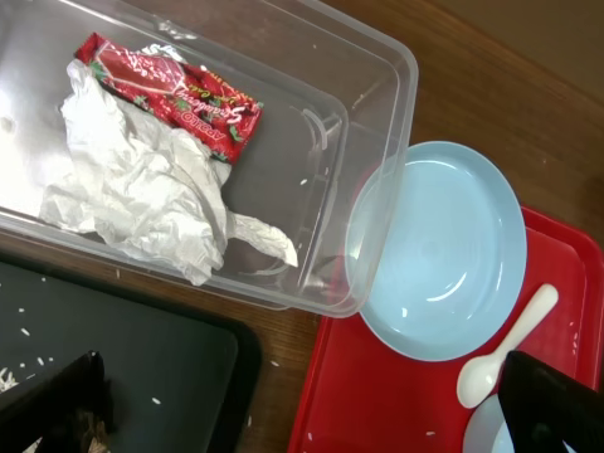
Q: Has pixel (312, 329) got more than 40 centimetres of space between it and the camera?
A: Nope
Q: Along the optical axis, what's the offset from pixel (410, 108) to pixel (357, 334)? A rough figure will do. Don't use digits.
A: Eight centimetres
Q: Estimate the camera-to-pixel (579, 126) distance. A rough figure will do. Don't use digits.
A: Forty-six centimetres
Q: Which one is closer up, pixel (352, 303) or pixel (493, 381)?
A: Pixel (352, 303)
